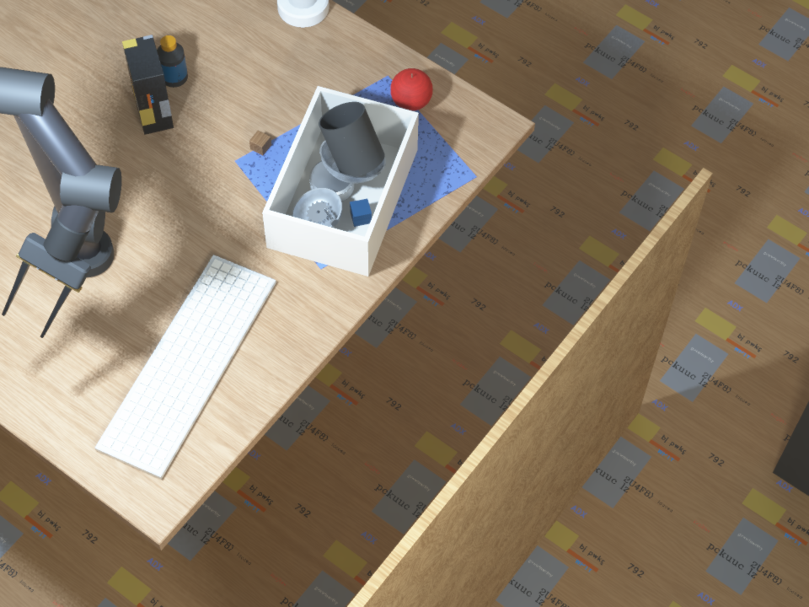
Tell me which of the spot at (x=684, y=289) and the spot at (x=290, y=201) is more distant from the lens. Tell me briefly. The spot at (x=684, y=289).
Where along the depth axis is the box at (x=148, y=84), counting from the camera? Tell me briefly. Roughly 3.04 m from the viewpoint.
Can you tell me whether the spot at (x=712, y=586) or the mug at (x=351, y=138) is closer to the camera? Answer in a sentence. The nearer one is the mug at (x=351, y=138).
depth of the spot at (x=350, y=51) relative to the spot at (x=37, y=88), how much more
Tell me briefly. About 0.80 m.
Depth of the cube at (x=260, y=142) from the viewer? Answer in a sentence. It's 3.12 m away.
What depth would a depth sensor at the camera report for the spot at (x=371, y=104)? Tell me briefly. Depth: 3.05 m.
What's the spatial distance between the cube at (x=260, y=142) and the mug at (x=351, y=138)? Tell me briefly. Best guess: 0.25 m.
